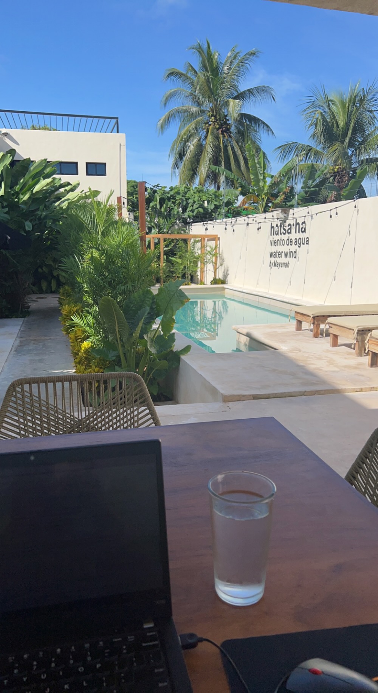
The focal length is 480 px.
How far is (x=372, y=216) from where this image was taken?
27.8 ft

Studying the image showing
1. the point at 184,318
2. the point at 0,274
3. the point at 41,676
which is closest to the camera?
the point at 41,676

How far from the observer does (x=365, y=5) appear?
2.04 m

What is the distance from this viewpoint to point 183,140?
21.4 m

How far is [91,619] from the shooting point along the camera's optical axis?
59 centimetres

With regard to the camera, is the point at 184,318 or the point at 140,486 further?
the point at 184,318

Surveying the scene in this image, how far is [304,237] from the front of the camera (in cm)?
1060

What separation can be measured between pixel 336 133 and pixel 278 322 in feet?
47.2

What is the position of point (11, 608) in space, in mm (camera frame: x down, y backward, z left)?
(316, -583, 215)

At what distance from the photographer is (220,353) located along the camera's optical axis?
15.8 ft

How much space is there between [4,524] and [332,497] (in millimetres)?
655

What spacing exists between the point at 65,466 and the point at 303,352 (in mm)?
4722

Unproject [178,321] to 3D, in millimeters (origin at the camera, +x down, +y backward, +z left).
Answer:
(-549, -10633, 237)

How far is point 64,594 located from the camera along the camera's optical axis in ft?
1.93

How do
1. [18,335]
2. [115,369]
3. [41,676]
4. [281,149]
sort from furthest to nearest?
[281,149] > [18,335] > [115,369] > [41,676]

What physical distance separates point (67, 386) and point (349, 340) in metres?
3.51

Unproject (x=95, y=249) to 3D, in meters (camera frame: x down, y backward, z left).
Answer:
(-1.10, -5.51, 1.06)

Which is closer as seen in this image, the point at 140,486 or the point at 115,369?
the point at 140,486

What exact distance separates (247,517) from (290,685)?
211 millimetres

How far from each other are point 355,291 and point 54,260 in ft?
21.0

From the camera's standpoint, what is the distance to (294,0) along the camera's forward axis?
2029 millimetres

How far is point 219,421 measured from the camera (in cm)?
143
